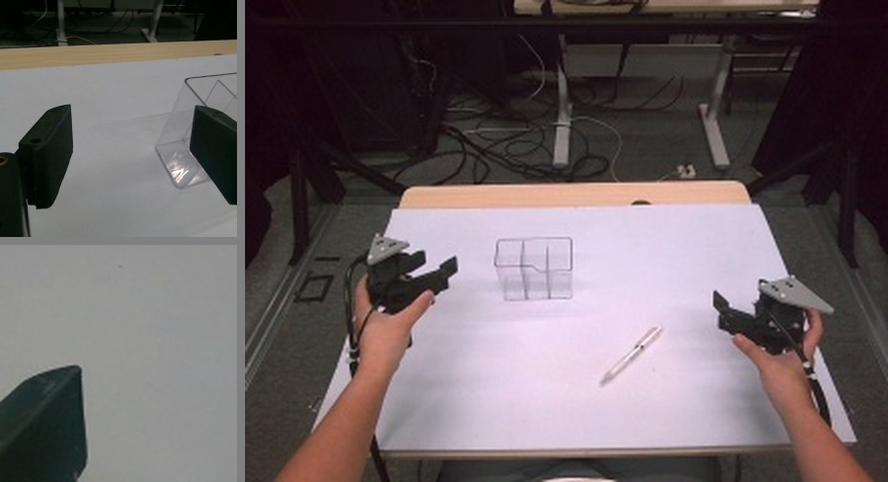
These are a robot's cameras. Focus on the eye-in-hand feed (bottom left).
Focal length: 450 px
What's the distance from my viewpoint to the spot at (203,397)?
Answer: 22.4 cm
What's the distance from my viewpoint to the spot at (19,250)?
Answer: 36.3 cm
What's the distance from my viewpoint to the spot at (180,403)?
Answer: 22.3 cm
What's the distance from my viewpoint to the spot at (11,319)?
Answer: 29.5 cm
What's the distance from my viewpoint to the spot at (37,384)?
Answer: 9.1 cm
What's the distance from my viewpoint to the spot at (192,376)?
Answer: 23.7 cm
